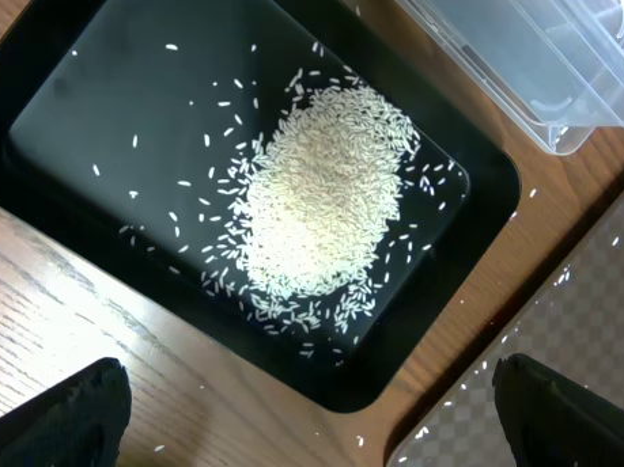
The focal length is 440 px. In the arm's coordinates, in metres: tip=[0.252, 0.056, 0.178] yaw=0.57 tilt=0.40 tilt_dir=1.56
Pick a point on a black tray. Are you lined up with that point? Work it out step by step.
Black tray: at (80, 84)
Spot straight below the gripper: (238, 241)
Gap right in the picture: about -0.088 m
Gap up in the picture: about 0.091 m
Picture right, in the arm's axes = (cos(yaw), sin(yaw)) = (cos(0.57), sin(0.57)) = (0.842, 0.540)
Picture up, in the arm's axes = (-sin(yaw), cos(yaw)) = (-0.540, 0.842)
Move = gap right * picture right + gap up * picture up = -0.088 * (0.842, 0.540) + 0.091 * (-0.540, 0.842) = (-0.123, 0.029) m
New position = tip + move = (0.252, 0.056) + (-0.123, 0.029) = (0.129, 0.085) m
Length of the move = sqrt((-0.123)^2 + 0.029^2) = 0.126 m
Lined up (within 0.02 m)? 0.126 >= 0.02, so no
